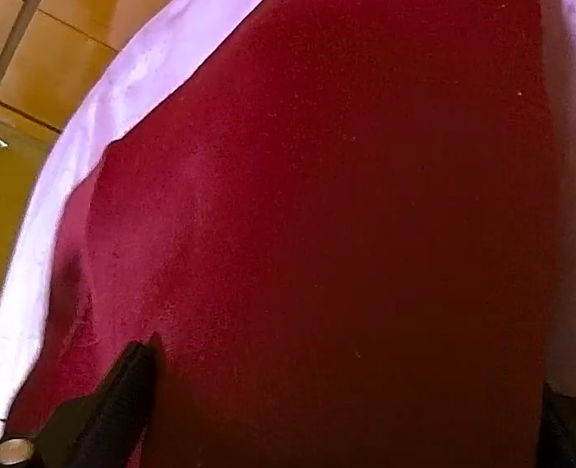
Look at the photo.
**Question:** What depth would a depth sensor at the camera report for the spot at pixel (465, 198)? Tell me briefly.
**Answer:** Its depth is about 98 millimeters.

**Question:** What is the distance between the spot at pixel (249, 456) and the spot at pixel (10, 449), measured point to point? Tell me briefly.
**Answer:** Straight line: 48 millimeters.

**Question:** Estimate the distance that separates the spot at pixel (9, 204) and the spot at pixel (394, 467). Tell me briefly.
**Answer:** I'd say 2226 millimeters.

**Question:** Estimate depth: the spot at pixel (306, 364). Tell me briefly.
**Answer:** Around 96 millimeters.

